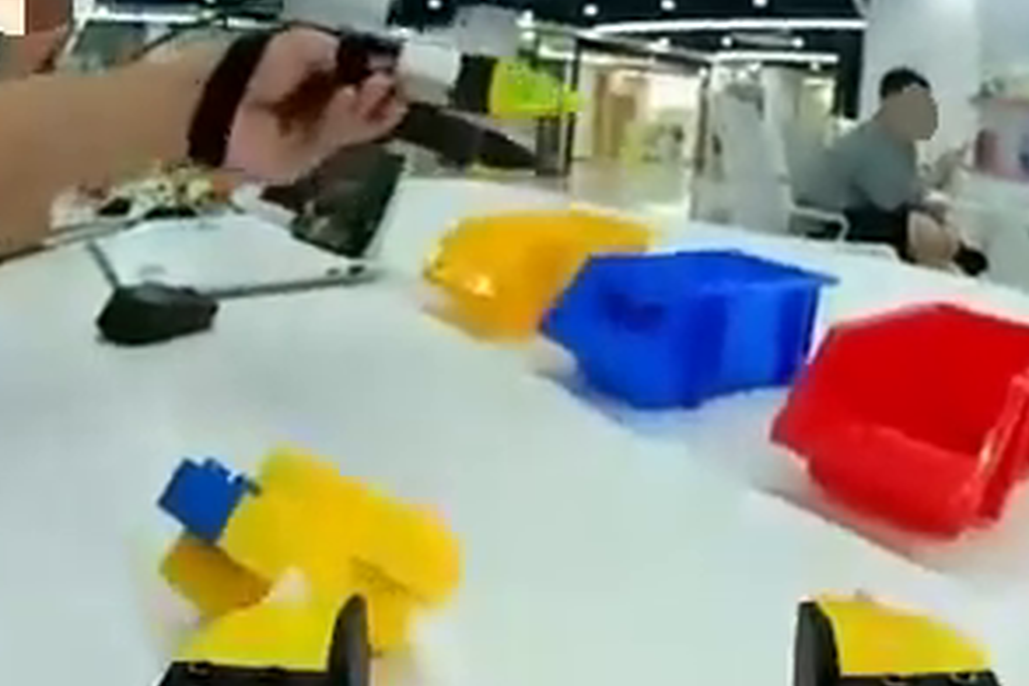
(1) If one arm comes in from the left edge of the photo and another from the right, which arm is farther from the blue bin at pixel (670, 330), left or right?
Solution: left
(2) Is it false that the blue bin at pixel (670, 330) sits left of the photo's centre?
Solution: yes
